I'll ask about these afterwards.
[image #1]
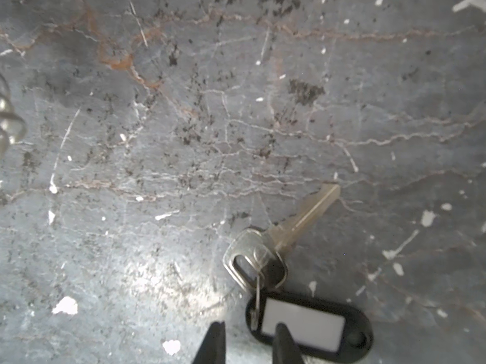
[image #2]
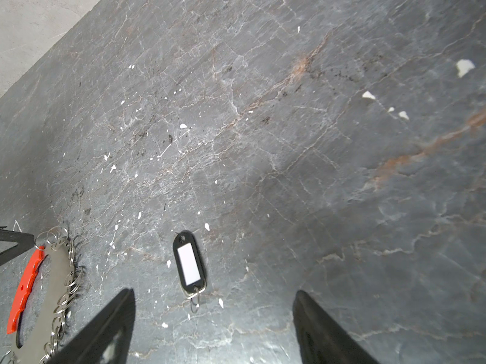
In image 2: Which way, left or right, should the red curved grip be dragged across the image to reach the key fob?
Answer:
right
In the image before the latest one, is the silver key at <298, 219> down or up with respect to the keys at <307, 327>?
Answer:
up
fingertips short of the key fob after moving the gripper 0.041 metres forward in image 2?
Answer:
yes
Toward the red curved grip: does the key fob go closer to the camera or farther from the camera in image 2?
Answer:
farther
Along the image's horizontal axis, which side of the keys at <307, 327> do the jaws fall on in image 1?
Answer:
left
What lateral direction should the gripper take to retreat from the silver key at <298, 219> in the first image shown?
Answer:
left
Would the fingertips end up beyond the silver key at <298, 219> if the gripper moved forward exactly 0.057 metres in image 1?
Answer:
yes
